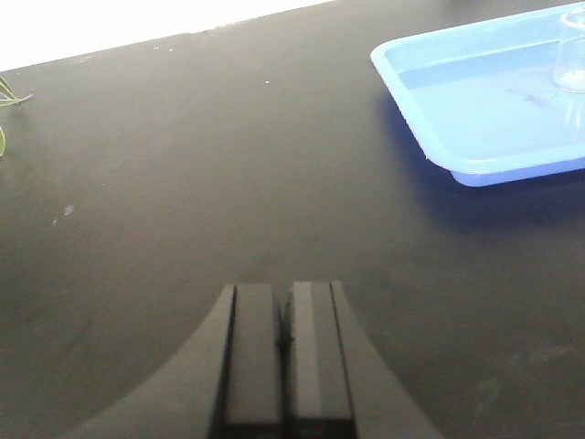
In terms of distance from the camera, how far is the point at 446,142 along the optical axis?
37.4 cm

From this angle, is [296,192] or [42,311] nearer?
[42,311]

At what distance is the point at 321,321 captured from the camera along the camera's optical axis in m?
0.094

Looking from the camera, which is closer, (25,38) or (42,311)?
(42,311)

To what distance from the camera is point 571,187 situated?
30.5 cm

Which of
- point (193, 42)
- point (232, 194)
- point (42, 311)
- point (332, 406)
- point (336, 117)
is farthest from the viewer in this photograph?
point (193, 42)

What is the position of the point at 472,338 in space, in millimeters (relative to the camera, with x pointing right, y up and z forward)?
(98, -72, 234)

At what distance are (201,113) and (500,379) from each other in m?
0.400

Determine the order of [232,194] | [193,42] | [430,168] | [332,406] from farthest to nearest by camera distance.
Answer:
[193,42]
[232,194]
[430,168]
[332,406]

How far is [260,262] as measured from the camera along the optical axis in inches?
12.04

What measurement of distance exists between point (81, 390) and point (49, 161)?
310mm

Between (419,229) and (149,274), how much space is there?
0.619 ft

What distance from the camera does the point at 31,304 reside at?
0.316 meters

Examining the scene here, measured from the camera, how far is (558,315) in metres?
0.235

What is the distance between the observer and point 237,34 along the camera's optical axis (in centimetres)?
72.1

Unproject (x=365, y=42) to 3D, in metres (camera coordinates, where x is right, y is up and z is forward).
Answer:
(0.107, 0.205, 0.589)

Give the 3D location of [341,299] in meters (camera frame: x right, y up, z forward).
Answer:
(0.013, -0.023, 0.103)

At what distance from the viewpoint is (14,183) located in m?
0.464

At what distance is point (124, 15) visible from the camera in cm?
76.4

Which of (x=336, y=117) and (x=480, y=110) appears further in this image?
(x=336, y=117)

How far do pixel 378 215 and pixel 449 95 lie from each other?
0.591 ft

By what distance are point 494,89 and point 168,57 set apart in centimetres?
47.0

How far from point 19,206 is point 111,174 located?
0.087 metres
